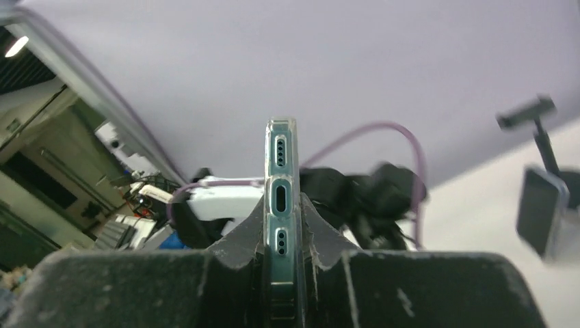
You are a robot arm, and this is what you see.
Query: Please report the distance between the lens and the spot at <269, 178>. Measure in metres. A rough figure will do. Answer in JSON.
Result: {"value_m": 0.10}
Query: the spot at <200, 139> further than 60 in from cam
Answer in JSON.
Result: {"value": false}
